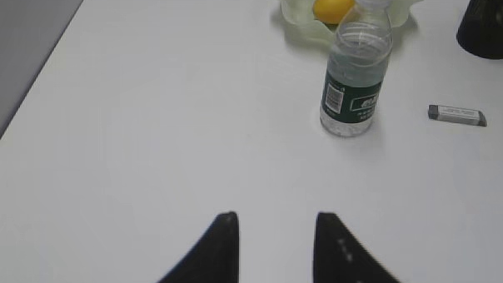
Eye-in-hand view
Aligning the TCP with the eraser @ <441, 113> requires a shift to the right.
In the pointing direction, the distance still to close between the jaws and the bottle @ <360, 53> is 27.7 centimetres.
In the tool frame, the up-or-down offset from the tool line to the bottle @ <360, 53> is 0.9 centimetres up.
In camera coordinates, the eraser @ <441, 113> has a depth of 46.6 centimetres.
Compared with the jaws, the bottle @ <360, 53> is off to the right.
